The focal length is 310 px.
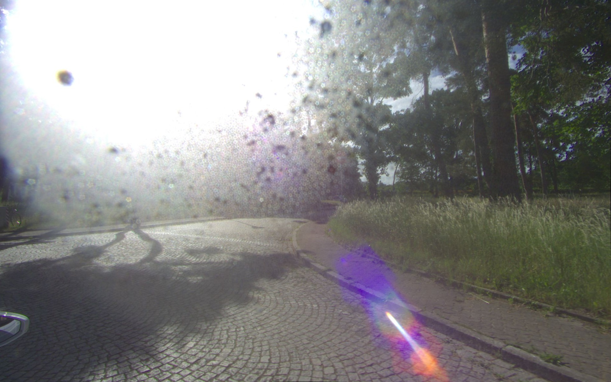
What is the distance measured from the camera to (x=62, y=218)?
1709 centimetres

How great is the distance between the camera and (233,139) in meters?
43.0

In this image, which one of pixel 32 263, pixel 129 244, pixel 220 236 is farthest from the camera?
pixel 220 236

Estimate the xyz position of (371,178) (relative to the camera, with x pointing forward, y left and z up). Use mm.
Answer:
(19111, -3992, 1082)

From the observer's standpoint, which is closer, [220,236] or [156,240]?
[156,240]

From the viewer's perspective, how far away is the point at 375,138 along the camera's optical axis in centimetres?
1858

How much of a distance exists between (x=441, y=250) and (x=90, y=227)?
15.6 meters

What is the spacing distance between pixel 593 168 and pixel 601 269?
48.0 ft

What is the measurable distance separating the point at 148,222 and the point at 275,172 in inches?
1386

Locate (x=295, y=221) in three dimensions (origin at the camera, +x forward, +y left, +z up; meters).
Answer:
(18.64, 0.63, -1.41)

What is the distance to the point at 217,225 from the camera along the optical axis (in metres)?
15.7

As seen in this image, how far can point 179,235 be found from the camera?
40.0 feet

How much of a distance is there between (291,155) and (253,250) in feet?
229

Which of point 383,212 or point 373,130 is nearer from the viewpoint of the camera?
point 383,212

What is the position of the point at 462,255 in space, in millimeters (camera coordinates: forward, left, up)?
(5649, -2838, -1019)

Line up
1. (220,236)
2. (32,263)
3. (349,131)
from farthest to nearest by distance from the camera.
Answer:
(349,131) > (220,236) > (32,263)

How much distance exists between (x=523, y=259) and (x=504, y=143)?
5519mm

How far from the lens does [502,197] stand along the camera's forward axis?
9585mm

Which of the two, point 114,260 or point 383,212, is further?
point 383,212

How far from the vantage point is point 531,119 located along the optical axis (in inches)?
1461

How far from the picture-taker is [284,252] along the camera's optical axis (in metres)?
8.85

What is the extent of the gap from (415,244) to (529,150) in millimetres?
91072

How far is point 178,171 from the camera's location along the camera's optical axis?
41948mm
